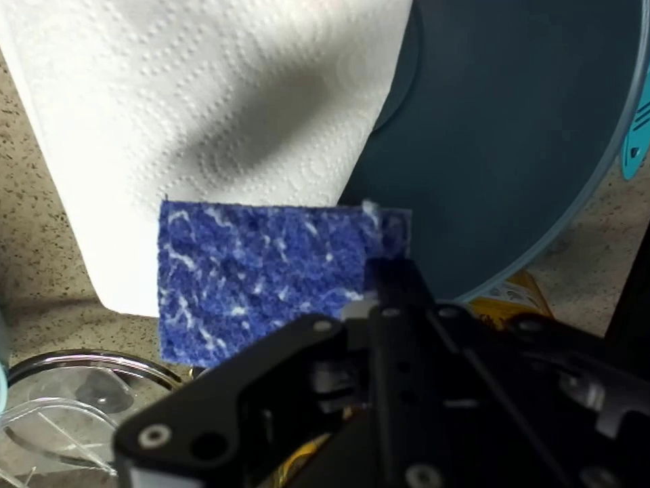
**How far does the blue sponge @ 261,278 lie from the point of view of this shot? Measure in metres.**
0.168 m

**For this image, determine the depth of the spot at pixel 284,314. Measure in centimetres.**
17.3 cm

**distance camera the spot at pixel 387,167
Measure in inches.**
15.1 in

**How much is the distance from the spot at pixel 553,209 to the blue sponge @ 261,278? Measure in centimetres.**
21.3 cm

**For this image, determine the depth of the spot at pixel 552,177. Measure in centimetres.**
31.0 cm

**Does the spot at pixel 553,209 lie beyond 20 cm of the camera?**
yes

